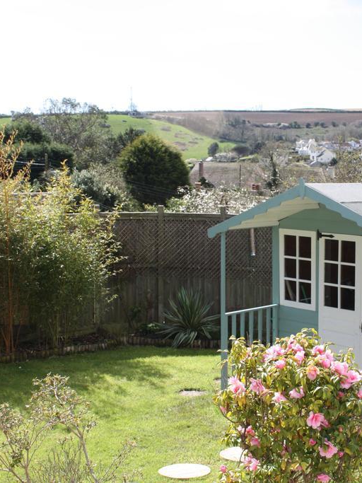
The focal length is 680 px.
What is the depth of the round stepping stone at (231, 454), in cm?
622.7
